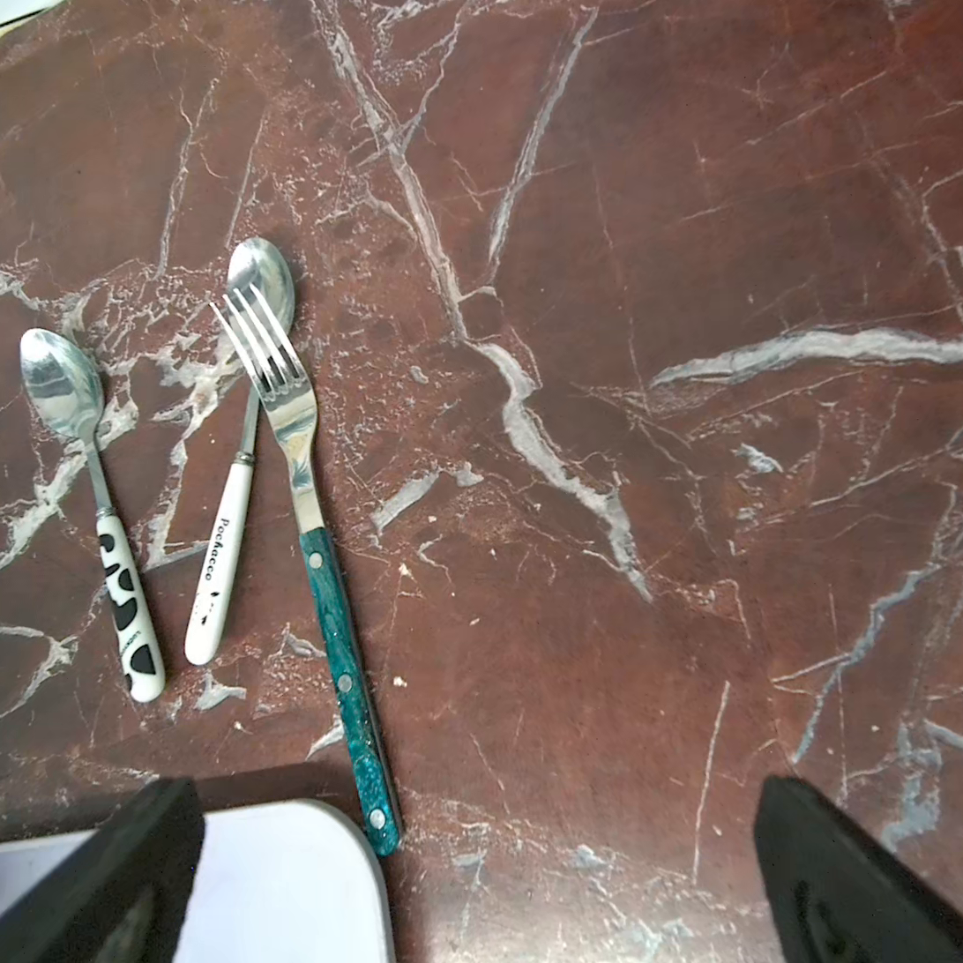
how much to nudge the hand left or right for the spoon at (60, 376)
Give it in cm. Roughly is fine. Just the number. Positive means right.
-20
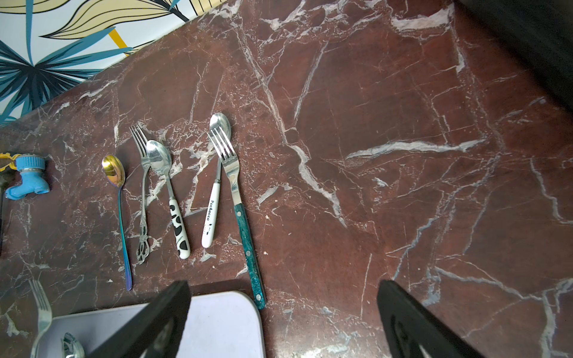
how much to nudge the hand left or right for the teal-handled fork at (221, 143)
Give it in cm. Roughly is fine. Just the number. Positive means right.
-9
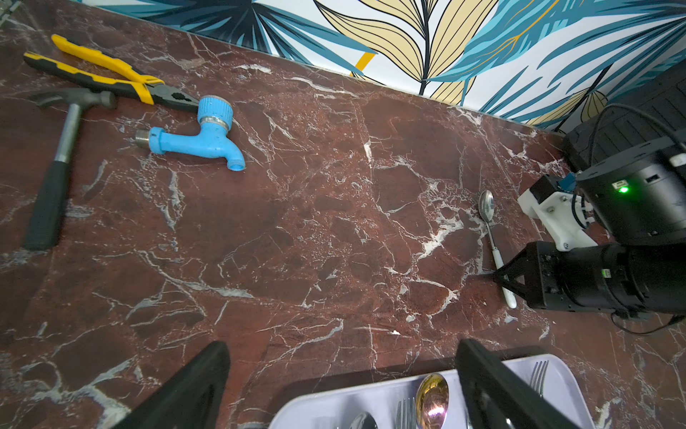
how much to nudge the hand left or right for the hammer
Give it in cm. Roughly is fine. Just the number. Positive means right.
-28
